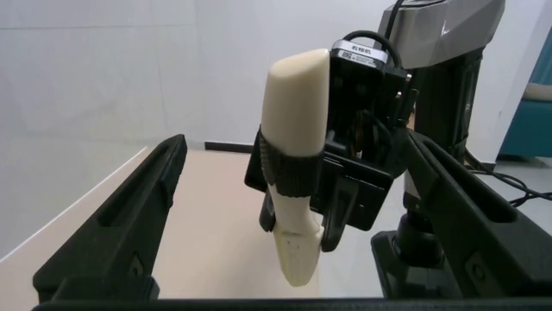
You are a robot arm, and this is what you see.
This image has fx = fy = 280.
depth excess of pixel (467, 181) over pixel (75, 256):
26 millimetres
depth excess of pixel (405, 282) over pixel (429, 180):
362 millimetres
depth excess of pixel (413, 291) over pixel (121, 208):
367 millimetres
